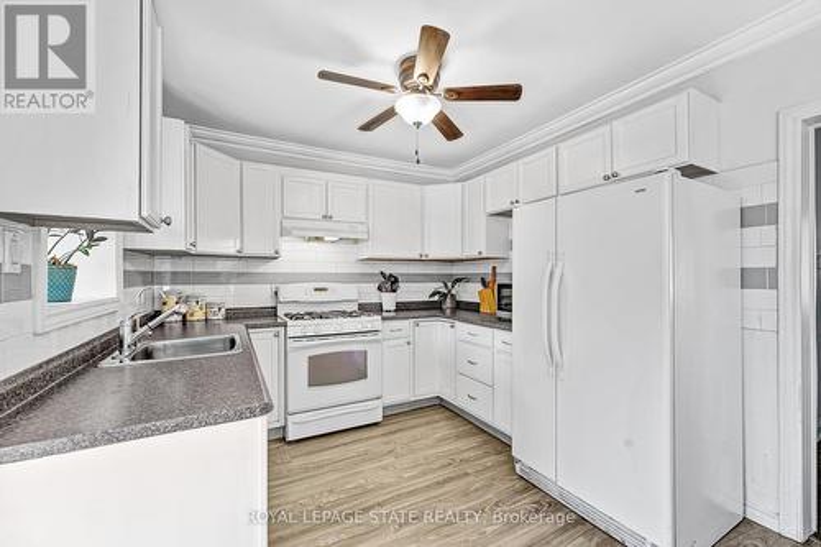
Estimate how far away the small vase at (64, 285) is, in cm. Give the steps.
Opposite edges: (62, 264), (62, 302)
Actual span ≈ 14.9 cm
Span in pixels = 302 - 264 = 38 px
Focal length ≈ 380 px
Distance from the camera = focal length * actual span / span in pixels = 380 * 14.9 / 38 = 149.0 cm
